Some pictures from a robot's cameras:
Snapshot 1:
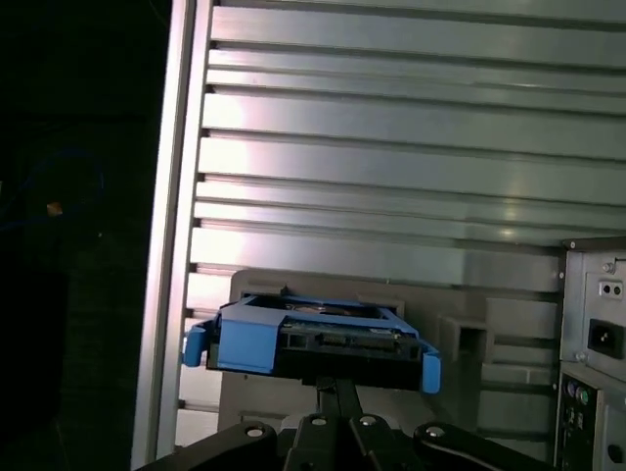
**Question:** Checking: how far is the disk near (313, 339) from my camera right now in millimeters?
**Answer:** About 181 millimetres.

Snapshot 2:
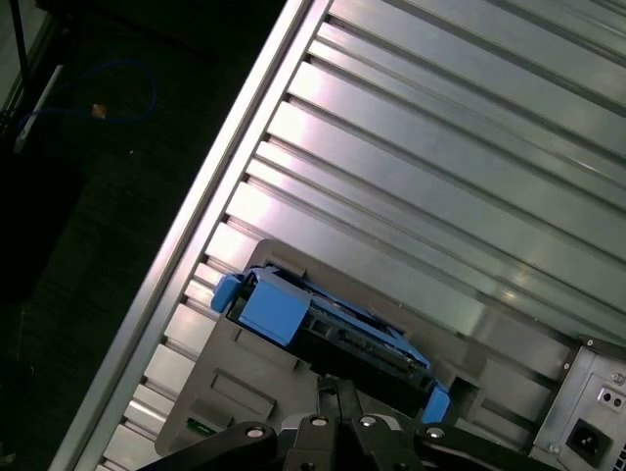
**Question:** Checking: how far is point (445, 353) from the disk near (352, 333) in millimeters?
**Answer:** About 178 millimetres.

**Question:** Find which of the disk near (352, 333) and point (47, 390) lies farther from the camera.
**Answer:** Point (47, 390).

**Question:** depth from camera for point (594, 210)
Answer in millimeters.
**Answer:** About 332 millimetres.

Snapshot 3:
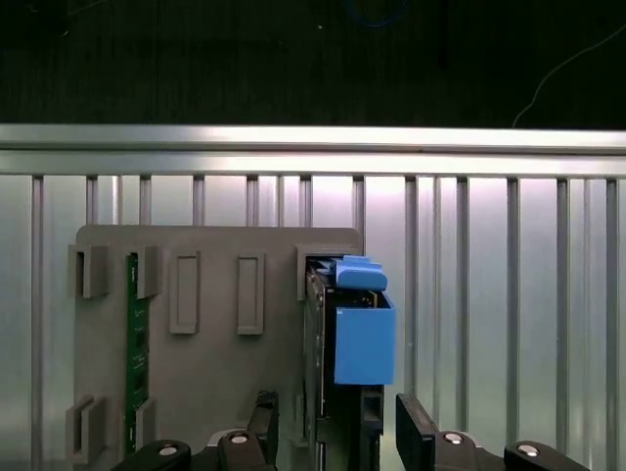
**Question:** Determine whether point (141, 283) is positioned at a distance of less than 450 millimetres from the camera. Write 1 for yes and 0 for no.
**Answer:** 1

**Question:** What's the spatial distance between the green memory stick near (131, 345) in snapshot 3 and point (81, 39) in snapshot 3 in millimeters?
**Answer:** About 1182 millimetres.

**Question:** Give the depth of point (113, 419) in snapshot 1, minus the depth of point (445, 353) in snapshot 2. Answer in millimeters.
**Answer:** 830 millimetres.

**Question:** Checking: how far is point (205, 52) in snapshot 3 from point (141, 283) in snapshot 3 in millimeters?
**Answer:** About 1037 millimetres.

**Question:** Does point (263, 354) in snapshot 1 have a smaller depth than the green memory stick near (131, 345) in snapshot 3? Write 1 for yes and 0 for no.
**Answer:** 1

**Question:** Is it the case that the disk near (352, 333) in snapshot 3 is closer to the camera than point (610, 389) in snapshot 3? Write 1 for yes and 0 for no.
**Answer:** 1

